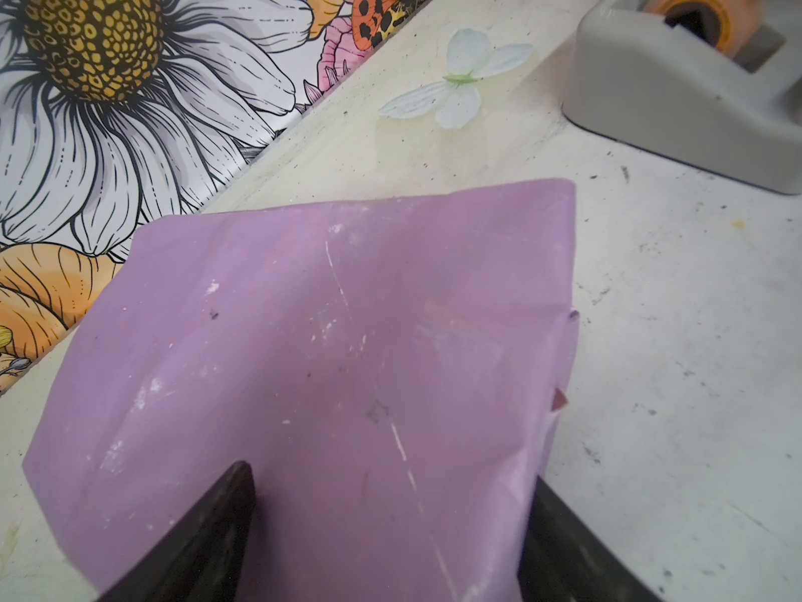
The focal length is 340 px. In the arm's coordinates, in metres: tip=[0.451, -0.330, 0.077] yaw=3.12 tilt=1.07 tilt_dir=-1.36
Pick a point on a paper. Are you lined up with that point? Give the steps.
Paper: at (308, 322)
Spot straight below the gripper: (378, 485)
Gap right in the picture ≈ -0.021 m
Gap up in the picture ≈ 0.046 m
Picture right, in the arm's axes = (cos(yaw), sin(yaw)) = (cos(3.12), sin(3.12)) = (-1.000, 0.022)
Picture up, in the arm's axes = (-sin(yaw), cos(yaw)) = (-0.022, -1.000)
Move = gap right · picture right + gap up · picture up = -0.021 · (-1.000, 0.022) + 0.046 · (-0.022, -1.000) = (0.020, -0.046) m
New position = tip + move = (0.451, -0.330) + (0.020, -0.046) = (0.471, -0.376) m
Distance to move = √(0.020² + (-0.046)²) = 0.050 m
Lined up (within 0.02 m)? 0.050 ≥ 0.02, so no
